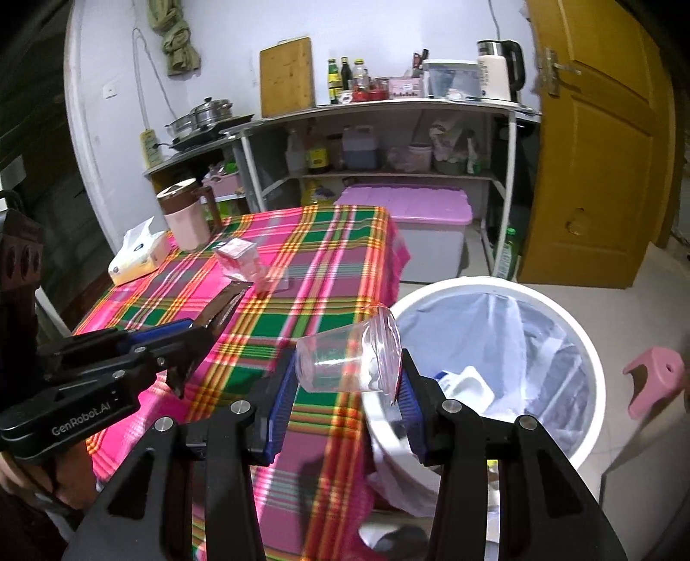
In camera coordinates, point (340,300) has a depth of 11.9 in.
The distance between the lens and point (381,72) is 36.3 in.
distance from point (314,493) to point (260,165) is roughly 47.1 in
